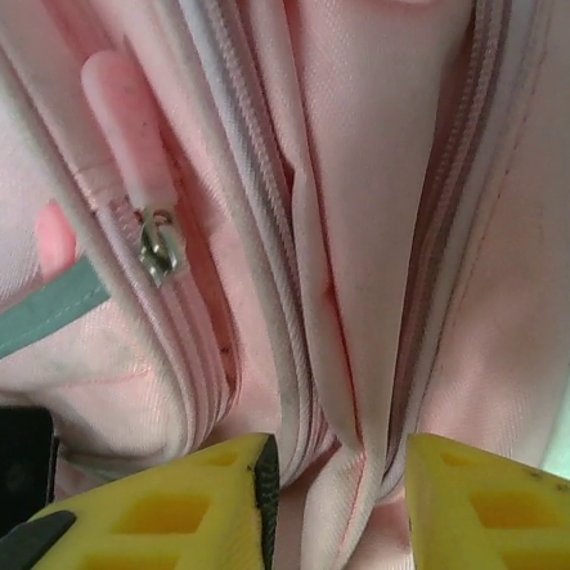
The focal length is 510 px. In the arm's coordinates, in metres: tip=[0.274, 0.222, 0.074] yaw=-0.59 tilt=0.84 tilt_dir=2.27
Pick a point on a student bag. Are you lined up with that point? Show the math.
Student bag: pixel (369, 275)
Going straight down, the gripper lands at: (468, 384)
Offset right in the image ≈ -0.008 m
Offset up in the image ≈ 0.030 m
Image right, in the arm's axes = (cos(yaw), sin(yaw)) = (cos(-0.59), sin(-0.59)) = (0.831, -0.556)
Image up, in the arm's axes = (-sin(yaw), cos(yaw)) = (0.556, 0.831)
Move = offset right × image right + offset up × image up = -0.008 × (0.831, -0.556) + 0.030 × (0.556, 0.831) = (0.010, 0.029) m
Target = tip + move = (0.274, 0.222) + (0.010, 0.029) = (0.284, 0.251) m
Length of the move = √(0.010² + 0.029²) = 0.031 m
Lined up (within 0.02 m)? 0.031 ≥ 0.02, so no
